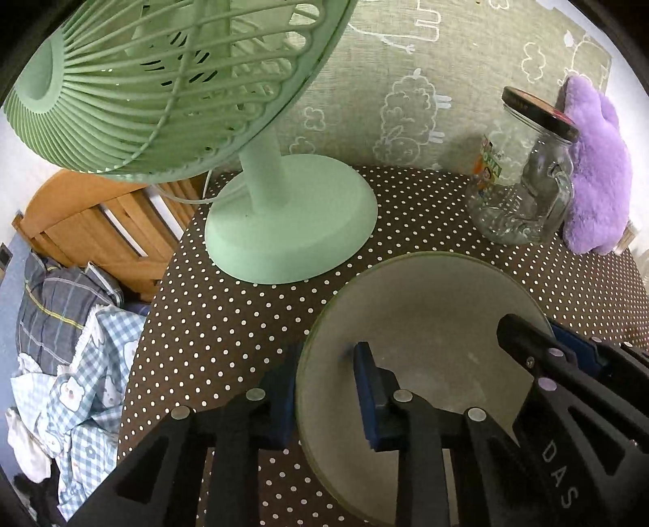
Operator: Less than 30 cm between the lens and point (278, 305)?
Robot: yes
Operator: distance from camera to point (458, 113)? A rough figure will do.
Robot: Approximately 20 cm.
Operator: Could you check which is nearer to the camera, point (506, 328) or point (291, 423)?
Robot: Point (291, 423), it seems.
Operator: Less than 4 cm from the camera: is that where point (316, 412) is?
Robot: no
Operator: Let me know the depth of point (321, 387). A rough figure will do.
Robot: Around 9 cm.
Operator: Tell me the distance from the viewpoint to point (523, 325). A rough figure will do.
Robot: It's roughly 9 cm from the lens.
